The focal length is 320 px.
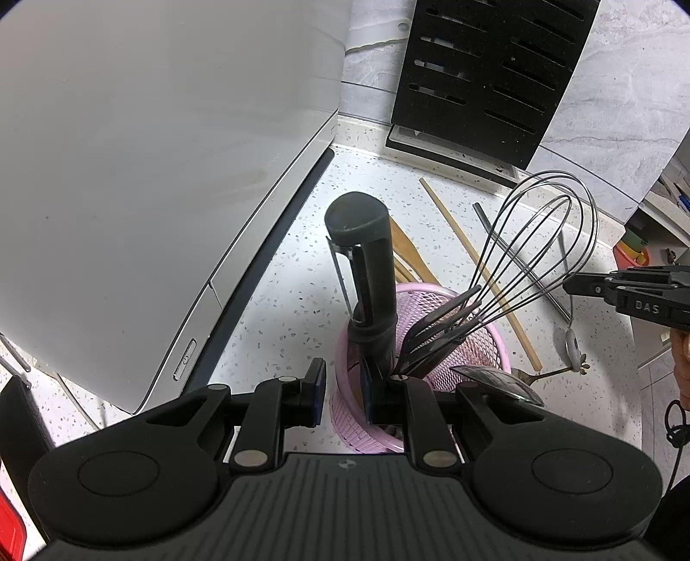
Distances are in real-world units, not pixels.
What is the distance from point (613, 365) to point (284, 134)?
0.408 meters

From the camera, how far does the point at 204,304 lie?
0.196m

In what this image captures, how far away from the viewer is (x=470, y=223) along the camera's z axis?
0.346 meters

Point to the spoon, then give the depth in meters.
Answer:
(571, 341), 0.268 meters

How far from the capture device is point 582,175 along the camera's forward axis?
1.060 ft

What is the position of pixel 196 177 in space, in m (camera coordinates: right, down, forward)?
(-0.075, -0.056, 0.144)

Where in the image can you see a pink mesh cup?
(435, 358)

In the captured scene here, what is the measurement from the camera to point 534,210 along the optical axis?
0.380 m

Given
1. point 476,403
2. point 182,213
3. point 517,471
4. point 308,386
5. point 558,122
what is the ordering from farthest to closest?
1. point 558,122
2. point 182,213
3. point 308,386
4. point 476,403
5. point 517,471

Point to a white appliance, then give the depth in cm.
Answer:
(151, 172), 10.9 cm

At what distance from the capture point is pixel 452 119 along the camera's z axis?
291 millimetres

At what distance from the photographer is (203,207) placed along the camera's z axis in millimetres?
161

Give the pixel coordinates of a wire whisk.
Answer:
[534,254]

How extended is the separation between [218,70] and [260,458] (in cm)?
16.0

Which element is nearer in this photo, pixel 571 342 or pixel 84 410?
pixel 84 410

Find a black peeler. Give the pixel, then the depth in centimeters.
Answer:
[366,259], 8.8 centimeters

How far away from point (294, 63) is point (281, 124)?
0.050 meters

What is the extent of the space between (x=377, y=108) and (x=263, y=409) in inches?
15.04

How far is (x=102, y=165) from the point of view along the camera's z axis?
0.082 m

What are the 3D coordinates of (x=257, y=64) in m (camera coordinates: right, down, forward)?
(-0.051, -0.131, 0.149)

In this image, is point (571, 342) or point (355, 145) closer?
point (571, 342)

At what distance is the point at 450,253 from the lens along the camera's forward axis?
0.317 meters
